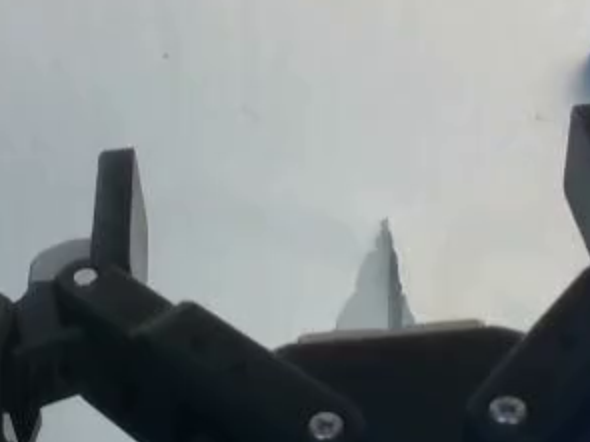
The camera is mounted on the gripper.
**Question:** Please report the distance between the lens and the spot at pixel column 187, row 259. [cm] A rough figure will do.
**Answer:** ~72 centimetres.

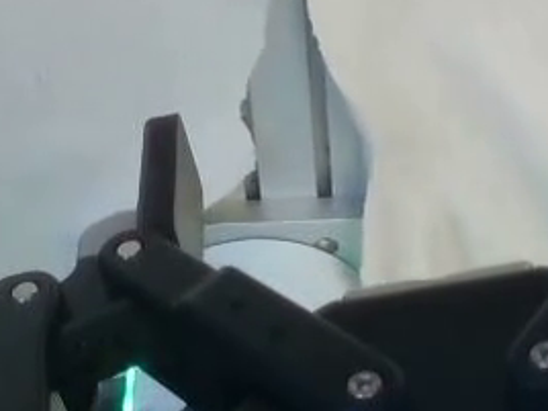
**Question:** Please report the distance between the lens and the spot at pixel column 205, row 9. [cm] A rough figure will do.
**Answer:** ~62 centimetres.

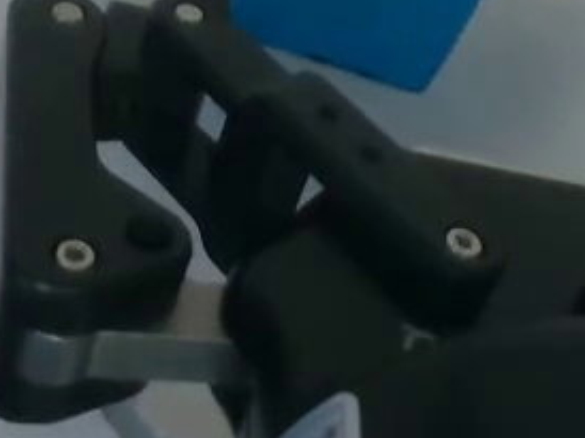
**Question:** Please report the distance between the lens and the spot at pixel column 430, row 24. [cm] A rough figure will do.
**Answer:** ~26 centimetres.

